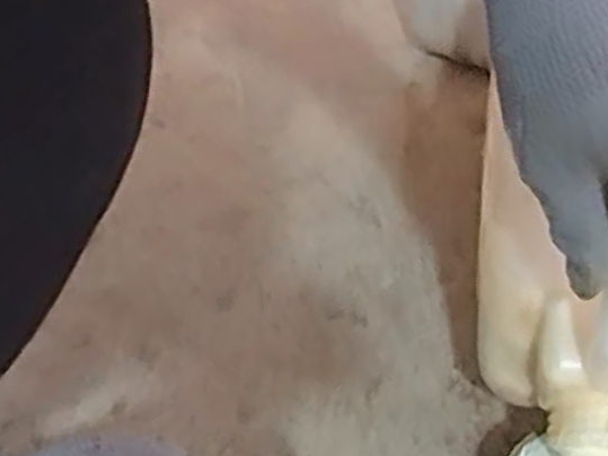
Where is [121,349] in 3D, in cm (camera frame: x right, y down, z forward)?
(-10.7, 7.1, 50.6)

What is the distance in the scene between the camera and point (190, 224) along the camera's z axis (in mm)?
587

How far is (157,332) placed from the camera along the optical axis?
0.512m

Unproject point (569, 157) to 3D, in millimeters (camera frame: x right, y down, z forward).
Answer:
(76, -20, 245)

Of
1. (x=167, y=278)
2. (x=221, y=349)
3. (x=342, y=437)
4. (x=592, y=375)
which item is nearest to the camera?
(x=592, y=375)

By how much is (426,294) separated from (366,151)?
0.493 feet

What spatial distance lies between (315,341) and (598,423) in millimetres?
198

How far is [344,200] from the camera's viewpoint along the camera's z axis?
0.584m

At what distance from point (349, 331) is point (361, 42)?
32.5 cm

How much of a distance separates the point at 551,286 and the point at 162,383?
0.237 m

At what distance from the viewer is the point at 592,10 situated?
9.00 inches

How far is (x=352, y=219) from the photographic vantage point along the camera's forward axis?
570 mm

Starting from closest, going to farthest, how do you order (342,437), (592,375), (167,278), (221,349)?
1. (592,375)
2. (342,437)
3. (221,349)
4. (167,278)

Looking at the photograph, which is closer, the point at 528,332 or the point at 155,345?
the point at 528,332

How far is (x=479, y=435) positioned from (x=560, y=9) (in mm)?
261

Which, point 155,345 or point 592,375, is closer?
point 592,375

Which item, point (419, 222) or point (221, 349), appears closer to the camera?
point (221, 349)

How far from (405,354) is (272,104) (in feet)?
0.900

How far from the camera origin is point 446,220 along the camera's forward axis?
55.9 cm

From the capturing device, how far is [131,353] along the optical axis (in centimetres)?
50.2

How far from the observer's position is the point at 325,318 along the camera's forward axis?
0.501 m

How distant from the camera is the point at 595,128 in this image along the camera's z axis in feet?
0.767

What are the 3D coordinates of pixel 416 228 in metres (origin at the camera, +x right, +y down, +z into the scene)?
(0.073, 0.001, 0.557)
